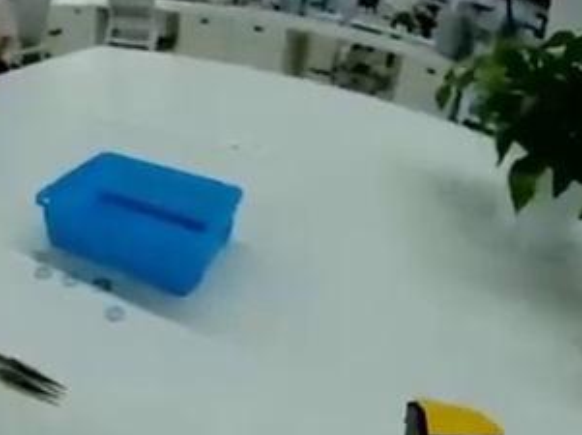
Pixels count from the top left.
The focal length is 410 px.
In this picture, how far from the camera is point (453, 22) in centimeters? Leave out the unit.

276.6

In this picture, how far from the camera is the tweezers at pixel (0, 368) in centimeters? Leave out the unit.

21.9

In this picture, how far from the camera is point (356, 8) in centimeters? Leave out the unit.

505.1

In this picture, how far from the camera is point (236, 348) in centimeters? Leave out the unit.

30.0

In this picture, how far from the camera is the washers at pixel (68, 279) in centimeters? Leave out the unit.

31.0

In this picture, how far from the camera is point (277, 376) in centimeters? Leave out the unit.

28.8

